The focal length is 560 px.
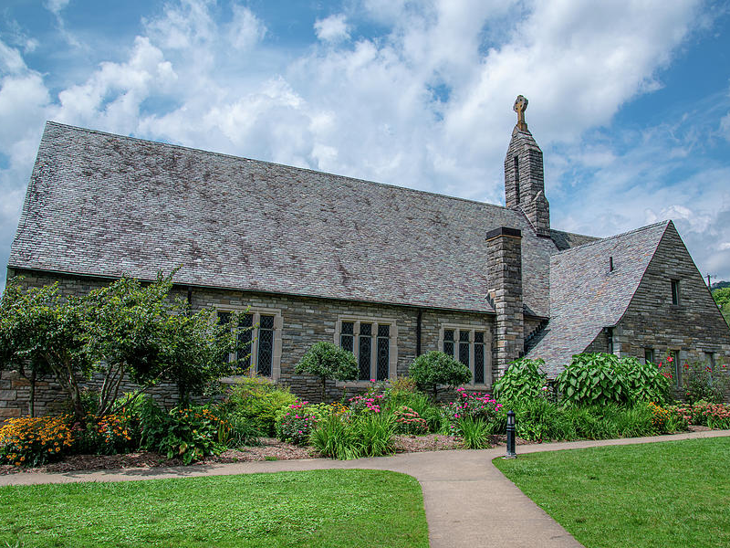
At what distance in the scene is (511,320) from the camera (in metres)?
19.6

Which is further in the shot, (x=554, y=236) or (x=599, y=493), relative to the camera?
(x=554, y=236)

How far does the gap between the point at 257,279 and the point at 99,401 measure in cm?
544

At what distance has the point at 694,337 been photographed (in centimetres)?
1934

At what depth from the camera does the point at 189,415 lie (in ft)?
41.6

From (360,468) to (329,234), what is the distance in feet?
35.7

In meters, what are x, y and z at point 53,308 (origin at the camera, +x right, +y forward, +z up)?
(-7.23, 13.26, -0.79)

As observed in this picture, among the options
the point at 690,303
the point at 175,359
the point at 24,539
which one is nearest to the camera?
the point at 24,539

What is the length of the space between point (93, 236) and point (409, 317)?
9.92 metres

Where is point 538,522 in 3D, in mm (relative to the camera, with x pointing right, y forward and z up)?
(2138, 6893, -3057)

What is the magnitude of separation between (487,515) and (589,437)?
28.2 ft

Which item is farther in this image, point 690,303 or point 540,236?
point 540,236

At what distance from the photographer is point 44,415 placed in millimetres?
14038

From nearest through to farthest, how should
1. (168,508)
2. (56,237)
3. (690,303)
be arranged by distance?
(168,508), (56,237), (690,303)

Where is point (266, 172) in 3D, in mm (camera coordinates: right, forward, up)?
(-3835, 22196, 3986)

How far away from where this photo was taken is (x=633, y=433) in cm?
1487

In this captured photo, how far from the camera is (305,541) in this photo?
6.20 metres

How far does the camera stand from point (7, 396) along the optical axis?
45.0 ft

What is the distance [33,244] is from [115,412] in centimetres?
578

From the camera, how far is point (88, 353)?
37.1ft

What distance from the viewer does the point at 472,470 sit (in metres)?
10.3

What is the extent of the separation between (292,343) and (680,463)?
10.6m

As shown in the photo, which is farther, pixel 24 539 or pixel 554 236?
pixel 554 236
